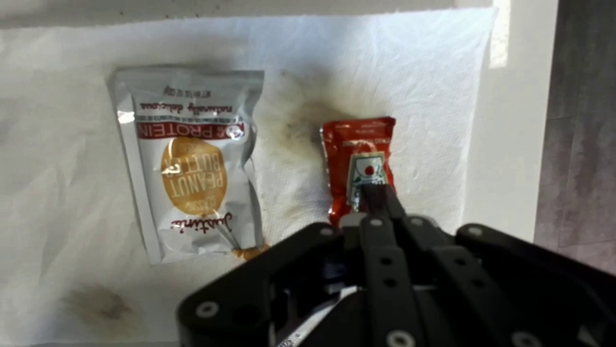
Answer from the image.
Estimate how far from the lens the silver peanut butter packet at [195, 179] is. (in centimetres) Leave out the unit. 17.9
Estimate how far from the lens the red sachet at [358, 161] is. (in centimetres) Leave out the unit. 17.3
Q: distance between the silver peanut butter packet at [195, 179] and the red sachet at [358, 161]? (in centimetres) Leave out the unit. 8.3
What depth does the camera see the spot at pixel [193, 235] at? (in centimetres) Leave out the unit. 19.1
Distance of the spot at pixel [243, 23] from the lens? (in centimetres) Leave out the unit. 15.6
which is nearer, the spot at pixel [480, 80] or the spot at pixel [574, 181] spot at pixel [480, 80]
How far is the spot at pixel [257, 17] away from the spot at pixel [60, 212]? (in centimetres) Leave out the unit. 14.4
